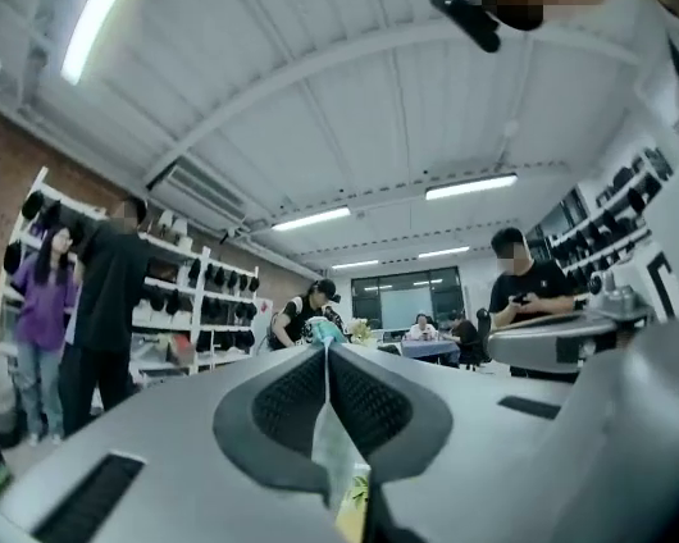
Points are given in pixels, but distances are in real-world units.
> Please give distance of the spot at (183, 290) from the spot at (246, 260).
2.01 metres
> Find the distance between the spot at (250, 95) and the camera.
1.06 metres
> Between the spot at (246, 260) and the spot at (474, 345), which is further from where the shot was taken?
the spot at (246, 260)
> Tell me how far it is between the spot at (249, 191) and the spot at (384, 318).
4.93 metres
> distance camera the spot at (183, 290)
1.88 metres
